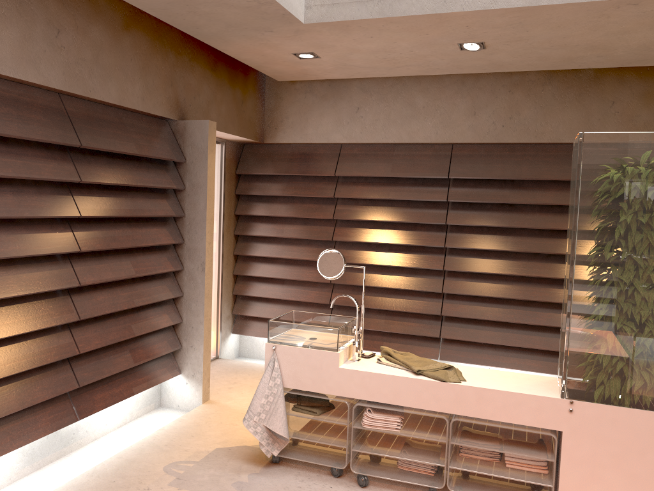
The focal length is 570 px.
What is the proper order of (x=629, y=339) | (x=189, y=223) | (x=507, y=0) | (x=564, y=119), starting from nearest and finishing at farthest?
(x=629, y=339) < (x=507, y=0) < (x=189, y=223) < (x=564, y=119)

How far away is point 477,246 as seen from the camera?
4.58 metres

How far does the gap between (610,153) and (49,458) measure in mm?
3309

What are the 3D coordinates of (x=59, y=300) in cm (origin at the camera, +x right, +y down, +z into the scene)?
(-144, 30, 305)

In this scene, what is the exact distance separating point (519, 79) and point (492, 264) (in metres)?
1.48

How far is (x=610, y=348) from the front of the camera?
2.50 meters

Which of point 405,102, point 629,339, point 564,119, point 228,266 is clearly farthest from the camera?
point 228,266

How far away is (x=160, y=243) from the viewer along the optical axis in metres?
3.75

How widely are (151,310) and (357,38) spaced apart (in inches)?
87.8

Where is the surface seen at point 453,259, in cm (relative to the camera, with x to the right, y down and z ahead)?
(104, 12, 469)

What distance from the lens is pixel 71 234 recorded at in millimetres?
3086

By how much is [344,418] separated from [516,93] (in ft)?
9.63

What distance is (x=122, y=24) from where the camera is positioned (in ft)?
11.2

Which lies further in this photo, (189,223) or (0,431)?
(189,223)

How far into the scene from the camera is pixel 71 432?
11.0ft

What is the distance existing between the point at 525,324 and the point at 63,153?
356cm

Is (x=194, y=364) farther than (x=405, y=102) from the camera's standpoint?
No

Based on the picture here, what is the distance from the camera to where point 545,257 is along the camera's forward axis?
4481mm

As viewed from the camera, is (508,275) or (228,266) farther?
(228,266)

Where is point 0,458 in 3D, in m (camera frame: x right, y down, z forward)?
(-1.67, 1.09, 2.90)

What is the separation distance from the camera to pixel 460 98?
4633 mm

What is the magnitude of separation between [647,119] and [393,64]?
192cm

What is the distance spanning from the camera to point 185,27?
3.48 meters
